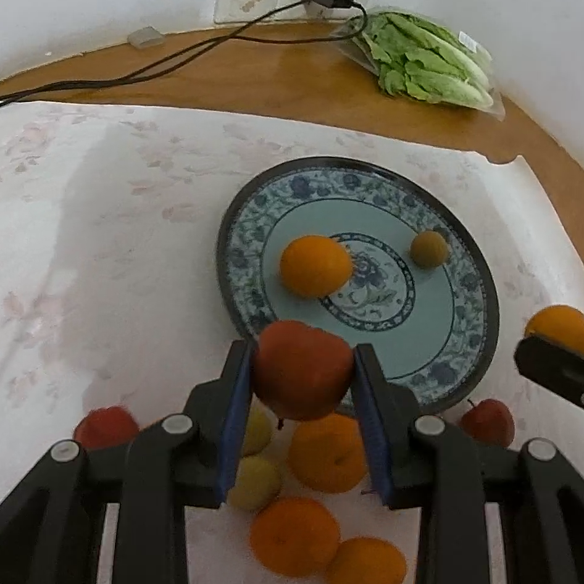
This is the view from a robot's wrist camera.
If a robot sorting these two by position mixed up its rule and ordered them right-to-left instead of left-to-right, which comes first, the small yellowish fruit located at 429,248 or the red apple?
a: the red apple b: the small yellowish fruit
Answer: b
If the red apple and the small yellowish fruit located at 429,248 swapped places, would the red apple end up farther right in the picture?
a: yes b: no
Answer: a
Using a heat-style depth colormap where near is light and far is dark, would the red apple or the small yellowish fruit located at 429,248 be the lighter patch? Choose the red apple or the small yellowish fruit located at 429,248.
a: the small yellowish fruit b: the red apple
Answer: b
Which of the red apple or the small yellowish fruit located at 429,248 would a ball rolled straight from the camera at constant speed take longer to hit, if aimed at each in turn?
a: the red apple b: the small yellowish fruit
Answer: b
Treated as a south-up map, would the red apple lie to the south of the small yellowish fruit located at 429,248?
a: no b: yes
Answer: a
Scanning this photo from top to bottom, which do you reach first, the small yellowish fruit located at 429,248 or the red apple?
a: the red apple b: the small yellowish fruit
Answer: b
